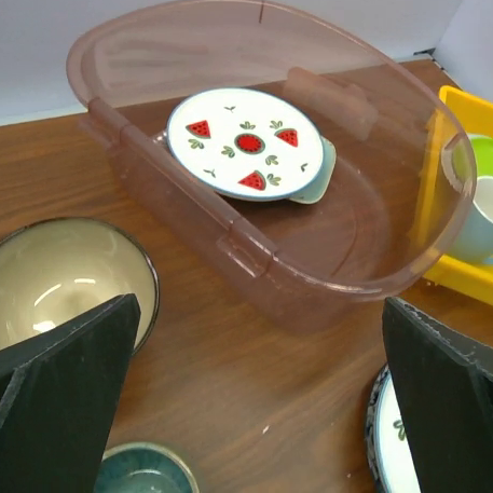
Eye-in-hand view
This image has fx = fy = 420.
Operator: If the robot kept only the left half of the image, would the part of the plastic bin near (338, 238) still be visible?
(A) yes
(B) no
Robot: B
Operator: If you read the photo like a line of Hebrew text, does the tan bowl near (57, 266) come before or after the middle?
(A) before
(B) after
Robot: B
